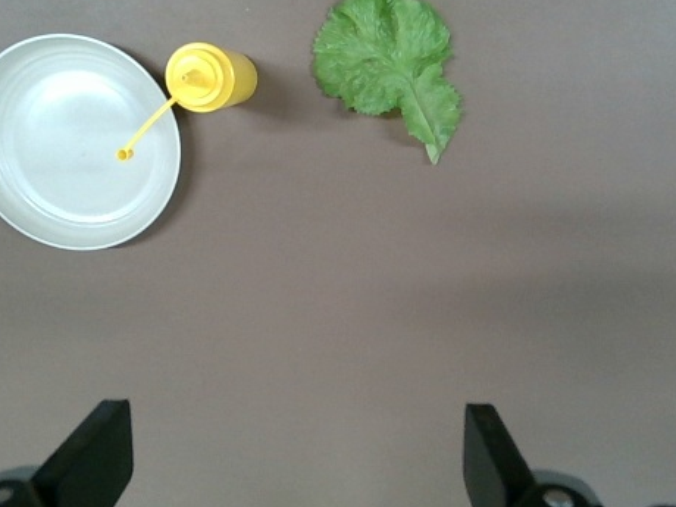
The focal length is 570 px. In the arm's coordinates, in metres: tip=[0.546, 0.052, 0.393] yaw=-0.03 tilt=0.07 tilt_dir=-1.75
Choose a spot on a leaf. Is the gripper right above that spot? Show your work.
Leaf: at (384, 41)
Going straight down, the gripper lands at: (329, 195)
Gap right in the image ~ 0.053 m
Gap up in the image ~ 0.143 m
Image right, in the arm's axes = (cos(yaw), sin(yaw)) = (cos(-0.03), sin(-0.03)) = (1.000, -0.030)
Image up, in the arm's axes = (-sin(yaw), cos(yaw)) = (0.030, 1.000)
Move = gap right * image right + gap up * image up = 0.053 * (1.000, -0.030) + 0.143 * (0.030, 1.000) = (0.057, 0.141) m
New position = tip + move = (0.546, 0.052) + (0.057, 0.141) = (0.603, 0.193) m
Distance to move = sqrt(0.057**2 + 0.141**2) = 0.152 m
Lined up (within 0.02 m)? 0.152 >= 0.02, so no
